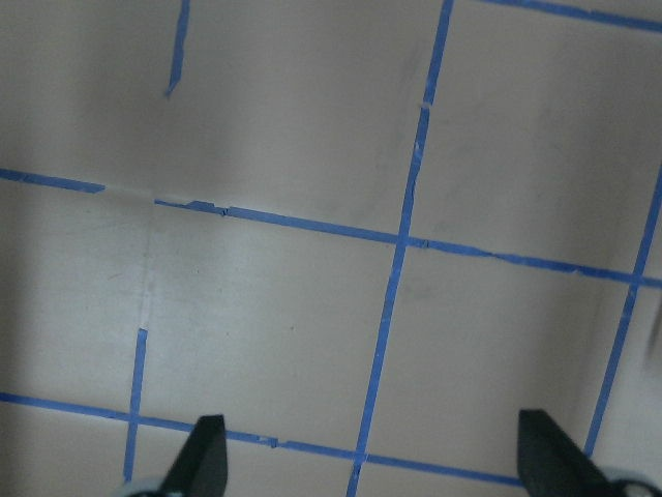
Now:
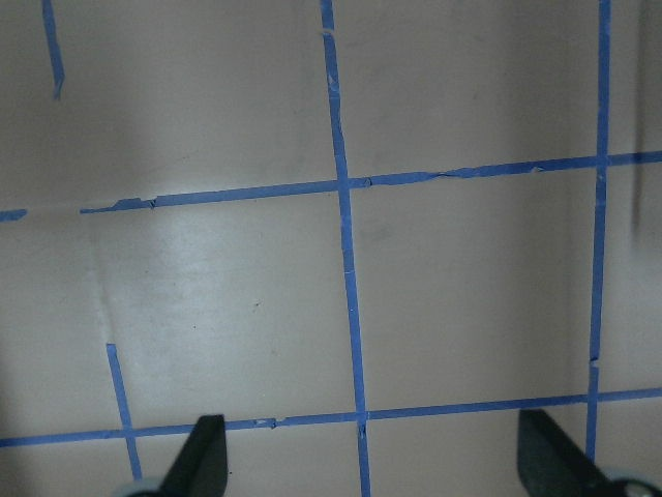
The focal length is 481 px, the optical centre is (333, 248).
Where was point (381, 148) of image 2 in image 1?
[445, 217]
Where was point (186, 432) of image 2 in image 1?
[189, 430]
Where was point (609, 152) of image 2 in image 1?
[644, 274]
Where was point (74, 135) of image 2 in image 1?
[172, 131]
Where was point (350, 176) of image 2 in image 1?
[410, 234]
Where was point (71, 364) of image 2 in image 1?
[100, 340]
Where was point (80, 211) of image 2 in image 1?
[154, 201]
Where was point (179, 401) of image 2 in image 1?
[191, 400]
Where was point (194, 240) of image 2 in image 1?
[252, 255]
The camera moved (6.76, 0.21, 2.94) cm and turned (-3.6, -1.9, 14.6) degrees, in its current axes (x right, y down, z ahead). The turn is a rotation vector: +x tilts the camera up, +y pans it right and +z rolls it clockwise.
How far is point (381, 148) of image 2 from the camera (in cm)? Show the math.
Same point in image 1: (445, 217)
Lens distortion: small
With the camera's turn undone = (445, 217) rotated by (3.6, 1.9, -14.6) degrees = (447, 157)
Disparity in x = 447 - 381 = 66 px
Pixels from centre = 447 - 333 = 114 px
Depth = (focal length * move right - pixels from centre * move ahead) / disparity = (481 * 6.76 - 114 * 2.94) / 66 = (3251.56 - 335.16) / 66 = 2916.4 / 66 = 44.2 cm
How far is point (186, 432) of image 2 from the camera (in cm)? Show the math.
Same point in image 1: (189, 430)
Lens distortion: small
With the camera's turn undone = (189, 430) rotated by (3.6, 1.9, -14.6) degrees = (254, 422)
Disparity in x = 254 - 186 = 68 px
Pixels from centre = 254 - 333 = -79 px
Depth = (focal length * move right - pixels from centre * move ahead) / disparity = (481 * 6.76 - (-79) * 2.94) / 68 = (3251.56 - (-232.26)) / 68 = 3483.82 / 68 = 51.2 cm
